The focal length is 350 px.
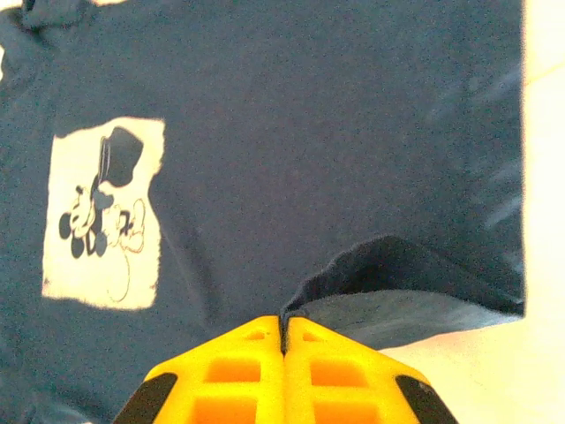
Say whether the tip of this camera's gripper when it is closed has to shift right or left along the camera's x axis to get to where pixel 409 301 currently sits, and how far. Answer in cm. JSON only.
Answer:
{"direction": "right", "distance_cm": 5.5}

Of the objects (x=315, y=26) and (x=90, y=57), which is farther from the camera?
(x=90, y=57)

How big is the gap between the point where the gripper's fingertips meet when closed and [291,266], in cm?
14.1

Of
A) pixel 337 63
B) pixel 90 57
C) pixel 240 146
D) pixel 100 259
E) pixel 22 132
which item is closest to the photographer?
pixel 337 63

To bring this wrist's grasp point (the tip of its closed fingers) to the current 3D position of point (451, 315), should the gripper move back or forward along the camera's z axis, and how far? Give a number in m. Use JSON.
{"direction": "forward", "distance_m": 0.069}

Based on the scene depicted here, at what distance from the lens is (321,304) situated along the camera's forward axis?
0.458 ft

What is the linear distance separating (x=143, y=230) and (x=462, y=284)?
25.5 centimetres

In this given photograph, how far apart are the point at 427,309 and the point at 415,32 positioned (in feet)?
0.54

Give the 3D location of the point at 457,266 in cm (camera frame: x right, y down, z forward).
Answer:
(9.0, 2.7, 17.5)

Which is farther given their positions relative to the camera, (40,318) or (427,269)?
(40,318)

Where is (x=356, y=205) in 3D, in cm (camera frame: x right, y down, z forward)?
(4.7, -0.4, 21.8)

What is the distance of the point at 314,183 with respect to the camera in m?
0.23

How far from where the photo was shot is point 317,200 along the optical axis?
0.23 metres

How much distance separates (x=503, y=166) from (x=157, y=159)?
0.26 metres

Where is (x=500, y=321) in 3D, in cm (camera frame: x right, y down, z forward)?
(10.8, 5.4, 17.0)

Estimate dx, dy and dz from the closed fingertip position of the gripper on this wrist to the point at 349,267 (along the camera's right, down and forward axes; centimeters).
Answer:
(3.6, -0.4, 9.4)

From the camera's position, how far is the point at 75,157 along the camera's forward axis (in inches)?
14.88

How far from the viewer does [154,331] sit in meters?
0.29

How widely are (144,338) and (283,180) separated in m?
0.18

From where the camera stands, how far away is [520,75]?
0.595ft

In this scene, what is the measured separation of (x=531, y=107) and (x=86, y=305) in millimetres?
389

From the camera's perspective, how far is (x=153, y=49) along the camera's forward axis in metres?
0.33

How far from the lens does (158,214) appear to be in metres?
0.30

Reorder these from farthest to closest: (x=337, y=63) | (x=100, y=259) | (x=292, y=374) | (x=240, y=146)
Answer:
(x=100, y=259)
(x=240, y=146)
(x=337, y=63)
(x=292, y=374)

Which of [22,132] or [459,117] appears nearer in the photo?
[459,117]

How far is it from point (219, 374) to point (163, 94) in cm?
30.0

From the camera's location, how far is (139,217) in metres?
0.31
